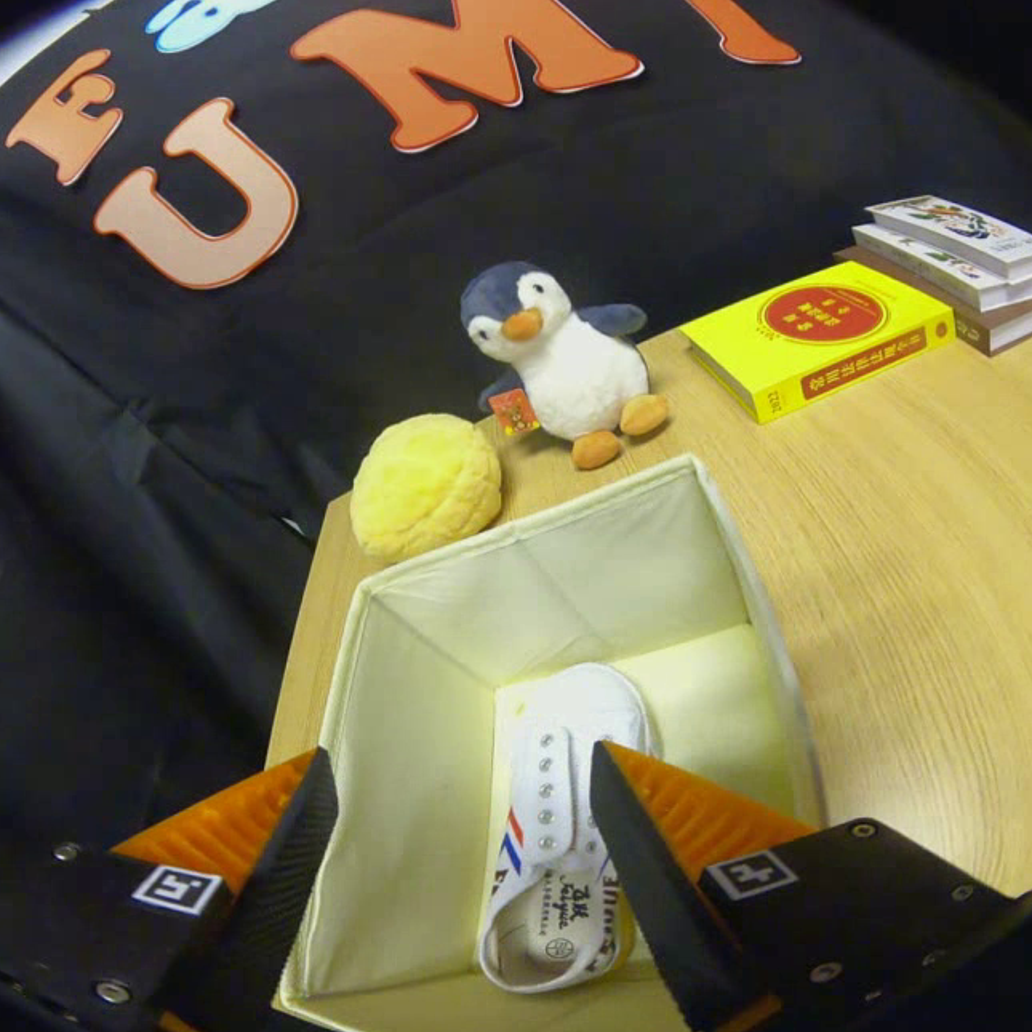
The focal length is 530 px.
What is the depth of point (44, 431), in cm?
66.2
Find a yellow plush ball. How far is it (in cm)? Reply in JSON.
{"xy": [424, 485], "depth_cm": 46.9}
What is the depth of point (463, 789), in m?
0.275
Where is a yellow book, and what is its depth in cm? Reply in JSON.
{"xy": [824, 335], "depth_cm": 37.1}
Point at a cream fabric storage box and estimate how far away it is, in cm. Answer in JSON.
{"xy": [404, 652], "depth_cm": 28.3}
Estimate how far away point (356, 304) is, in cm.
67.1
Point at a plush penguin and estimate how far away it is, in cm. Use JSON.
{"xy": [567, 365], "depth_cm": 44.6}
